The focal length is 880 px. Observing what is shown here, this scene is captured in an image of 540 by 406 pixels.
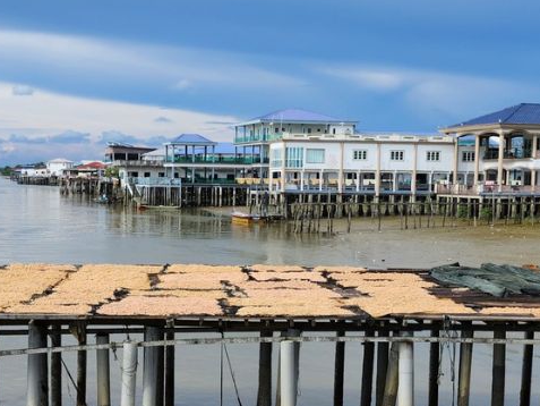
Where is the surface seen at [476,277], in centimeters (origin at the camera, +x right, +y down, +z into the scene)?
(358, 129, 1536)

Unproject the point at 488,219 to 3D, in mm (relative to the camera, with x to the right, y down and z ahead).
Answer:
(15236, 1161, 61906)

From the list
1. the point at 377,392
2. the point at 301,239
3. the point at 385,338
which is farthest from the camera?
the point at 301,239

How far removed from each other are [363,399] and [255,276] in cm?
300

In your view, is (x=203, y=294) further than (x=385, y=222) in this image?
No

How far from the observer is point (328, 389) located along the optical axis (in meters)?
19.0

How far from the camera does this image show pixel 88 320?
37.6 feet

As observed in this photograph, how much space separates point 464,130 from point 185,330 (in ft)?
188

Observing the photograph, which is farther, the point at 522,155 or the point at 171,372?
the point at 522,155

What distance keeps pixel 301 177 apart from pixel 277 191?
2369mm

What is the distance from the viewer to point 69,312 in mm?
11595

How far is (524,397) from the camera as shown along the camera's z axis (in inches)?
637

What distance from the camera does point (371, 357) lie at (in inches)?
584

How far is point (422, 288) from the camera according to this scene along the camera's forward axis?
14.8m

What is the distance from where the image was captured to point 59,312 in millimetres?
11578

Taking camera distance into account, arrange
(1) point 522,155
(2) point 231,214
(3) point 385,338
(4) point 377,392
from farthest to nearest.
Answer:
(2) point 231,214 → (1) point 522,155 → (4) point 377,392 → (3) point 385,338

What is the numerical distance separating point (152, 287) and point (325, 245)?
1461 inches

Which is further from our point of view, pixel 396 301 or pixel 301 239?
pixel 301 239

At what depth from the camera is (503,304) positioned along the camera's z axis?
1313cm

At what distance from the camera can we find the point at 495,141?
7002 centimetres

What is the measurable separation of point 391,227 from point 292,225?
26.0ft

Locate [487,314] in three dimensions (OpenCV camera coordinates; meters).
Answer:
(2.94, 1.51, 11.94)

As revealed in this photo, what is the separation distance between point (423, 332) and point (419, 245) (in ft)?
85.0
